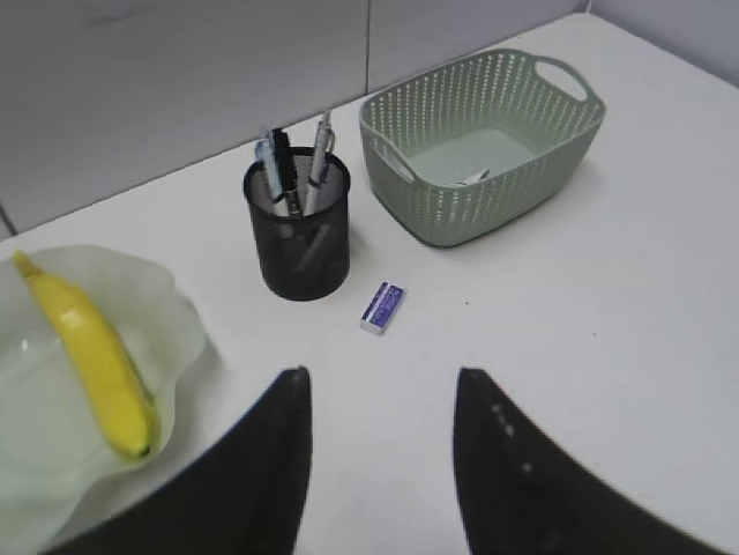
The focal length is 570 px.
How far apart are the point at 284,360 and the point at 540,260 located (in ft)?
0.786

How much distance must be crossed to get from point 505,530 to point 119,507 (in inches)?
14.35

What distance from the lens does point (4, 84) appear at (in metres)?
0.445

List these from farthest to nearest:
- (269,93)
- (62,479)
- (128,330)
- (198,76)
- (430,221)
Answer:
(269,93), (198,76), (430,221), (128,330), (62,479)

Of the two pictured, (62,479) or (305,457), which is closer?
(305,457)

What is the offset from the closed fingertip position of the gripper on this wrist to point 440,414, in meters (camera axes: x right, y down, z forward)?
(0.048, 0.079, 0.292)

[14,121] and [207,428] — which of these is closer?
[207,428]

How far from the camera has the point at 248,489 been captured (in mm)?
75

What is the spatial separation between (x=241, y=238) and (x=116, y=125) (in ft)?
0.501

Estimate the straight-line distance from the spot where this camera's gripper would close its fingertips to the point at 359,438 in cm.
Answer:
29.6

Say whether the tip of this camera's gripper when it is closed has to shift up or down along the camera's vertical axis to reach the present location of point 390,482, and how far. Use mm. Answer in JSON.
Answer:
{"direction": "down", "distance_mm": 116}

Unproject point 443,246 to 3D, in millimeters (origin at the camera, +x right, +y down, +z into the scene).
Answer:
(67, -8, 515)

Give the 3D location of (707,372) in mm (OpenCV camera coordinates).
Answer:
(256, 89, 435)

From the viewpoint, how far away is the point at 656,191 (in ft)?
1.845

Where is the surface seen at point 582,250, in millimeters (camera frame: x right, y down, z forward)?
(191, -5, 513)

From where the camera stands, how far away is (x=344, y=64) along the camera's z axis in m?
0.631

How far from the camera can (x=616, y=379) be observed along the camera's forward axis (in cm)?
43.0

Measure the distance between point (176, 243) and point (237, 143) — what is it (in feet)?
0.490

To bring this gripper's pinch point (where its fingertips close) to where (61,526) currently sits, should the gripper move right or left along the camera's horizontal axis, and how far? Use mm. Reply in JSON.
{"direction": "left", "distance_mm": 182}

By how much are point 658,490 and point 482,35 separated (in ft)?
1.864

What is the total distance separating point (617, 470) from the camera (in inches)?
15.27

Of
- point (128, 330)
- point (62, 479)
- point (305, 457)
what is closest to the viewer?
point (305, 457)

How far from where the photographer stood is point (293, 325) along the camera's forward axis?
18.14 inches

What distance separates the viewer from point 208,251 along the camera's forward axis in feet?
1.676

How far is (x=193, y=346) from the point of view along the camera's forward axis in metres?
0.391

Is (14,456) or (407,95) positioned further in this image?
(407,95)

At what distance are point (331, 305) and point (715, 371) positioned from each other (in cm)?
30.0
